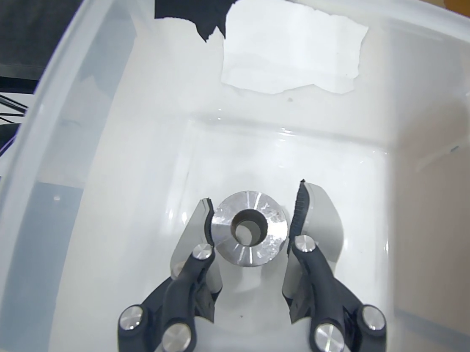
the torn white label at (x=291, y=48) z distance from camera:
10.1 cm
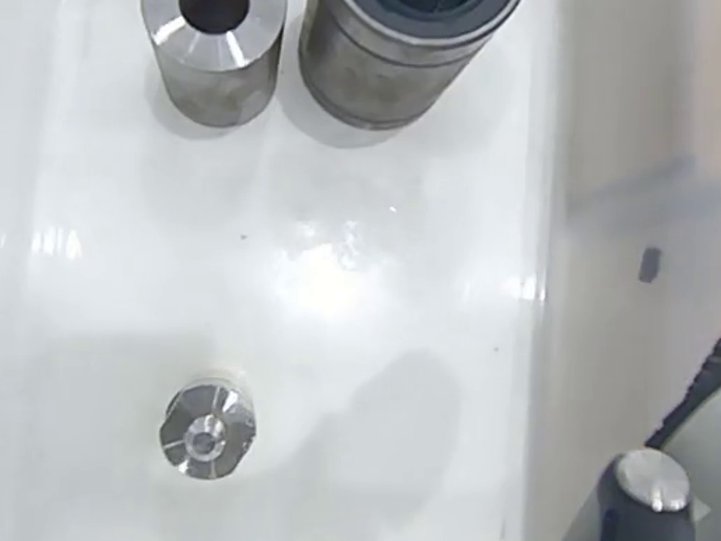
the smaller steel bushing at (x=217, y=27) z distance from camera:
18.1 cm
